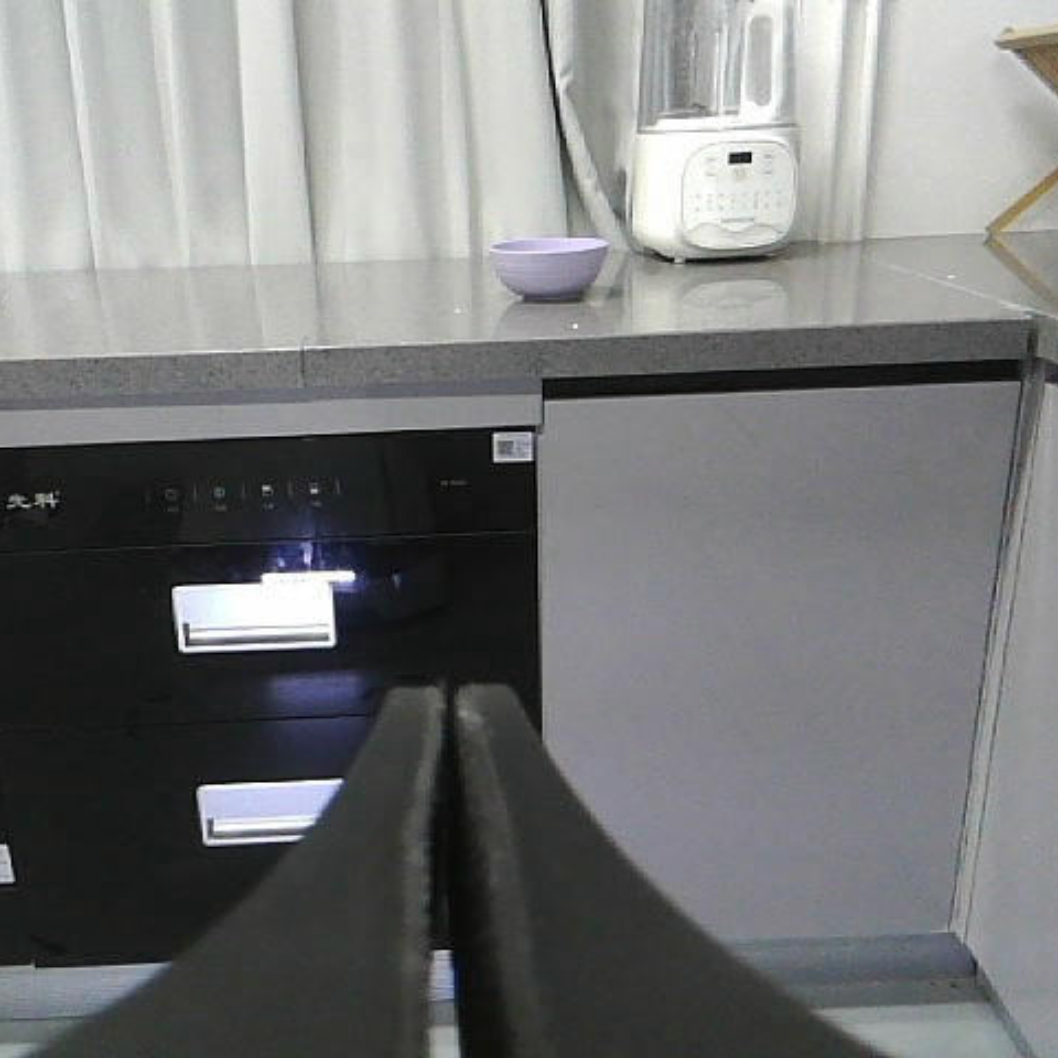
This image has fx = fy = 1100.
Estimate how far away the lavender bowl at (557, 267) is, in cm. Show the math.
Physical size ≈ 11.5 cm
Edges: (494, 267), (600, 267)
Size in pixels = 600 − 494 = 106 px
Depth = focal length × physical size / size in pixels = 1100 × 11.5 / 106 = 119.3 cm
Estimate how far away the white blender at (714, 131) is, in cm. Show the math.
Physical size ≈ 20.1 cm
Edges: (638, 131), (796, 131)
Size in pixels = 796 − 638 = 158 px
Depth = focal length × physical size / size in pixels = 1100 × 20.1 / 158 = 139.9 cm
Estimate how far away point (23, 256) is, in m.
1.65
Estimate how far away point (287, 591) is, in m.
1.14
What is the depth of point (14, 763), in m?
1.21
